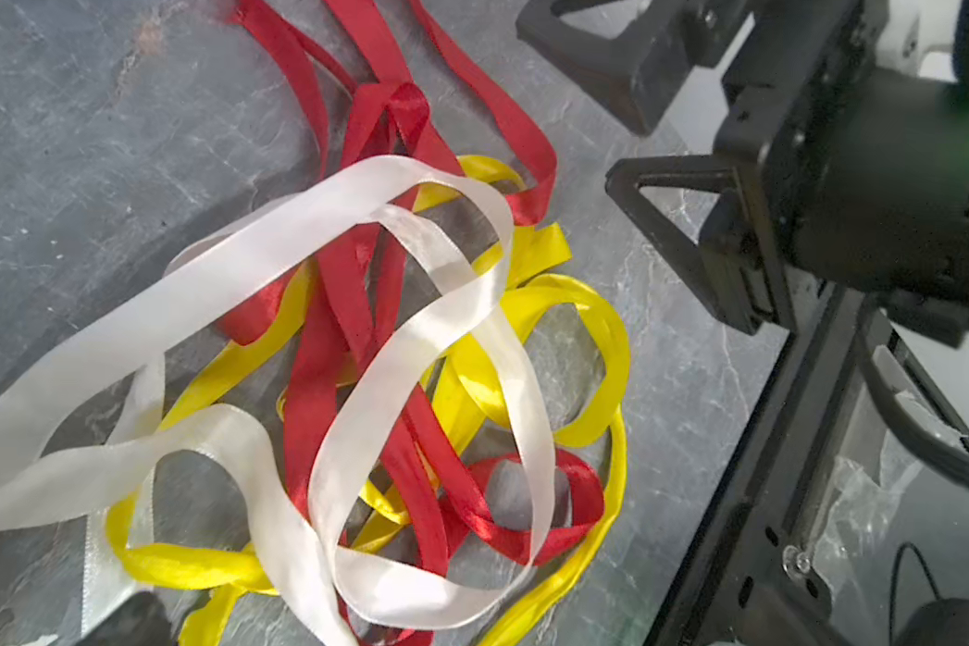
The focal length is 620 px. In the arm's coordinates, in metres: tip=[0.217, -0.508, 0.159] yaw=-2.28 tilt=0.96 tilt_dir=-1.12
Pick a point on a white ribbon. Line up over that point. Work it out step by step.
White ribbon: at (13, 488)
Spot straight below the gripper: (259, 569)
Offset right in the image ≈ -0.070 m
Offset up in the image ≈ 0.022 m
Image right, in the arm's axes = (cos(yaw), sin(yaw)) = (cos(-2.28), sin(-2.28)) = (-0.651, -0.759)
Image up, in the arm's axes = (-sin(yaw), cos(yaw)) = (0.759, -0.651)
Move = offset right × image right + offset up × image up = -0.070 × (-0.651, -0.759) + 0.022 × (0.759, -0.651) = (0.062, 0.039) m
Goal = tip + move = (0.217, -0.508) + (0.062, 0.039) = (0.279, -0.469) m
Length of the move = √(0.062² + 0.039²) = 0.073 m
Lined up already (within 0.02 m)? 0.073 ≥ 0.02, so no
